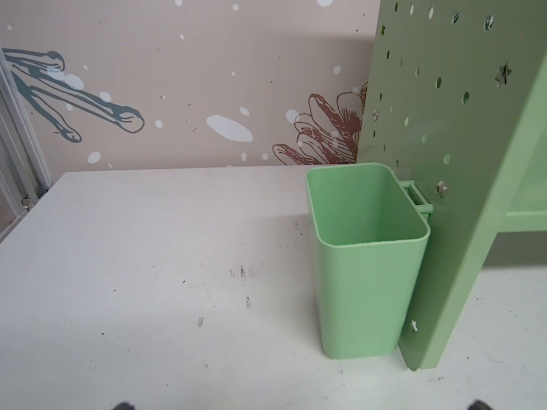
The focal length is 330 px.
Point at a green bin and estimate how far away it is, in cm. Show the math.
Location: (364, 269)
Edge pixels: (314, 264), (423, 255)
Span in the image = √((423 - 314)² + (264 - 255)²) = 109 px
True span ≈ 5.8 cm
Depth = focal length × true span / span in the image = 330 × 5.8 / 109 = 17.6 cm
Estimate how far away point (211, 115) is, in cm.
45.4
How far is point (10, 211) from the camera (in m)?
0.432
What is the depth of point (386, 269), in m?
0.178
